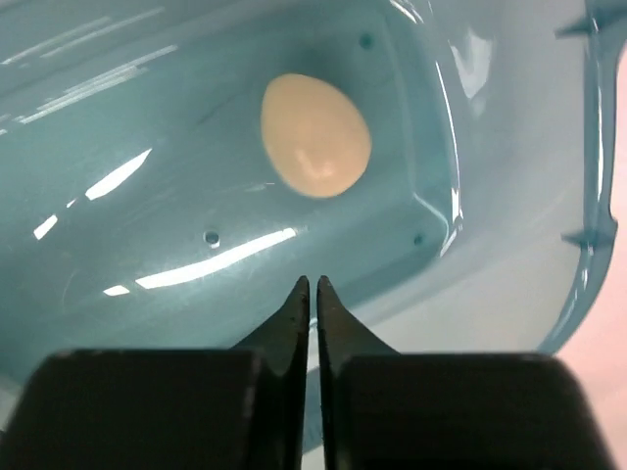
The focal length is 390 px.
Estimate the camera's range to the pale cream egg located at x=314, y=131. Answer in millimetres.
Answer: 208 mm.
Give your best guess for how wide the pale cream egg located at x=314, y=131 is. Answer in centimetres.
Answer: 5.5 cm.
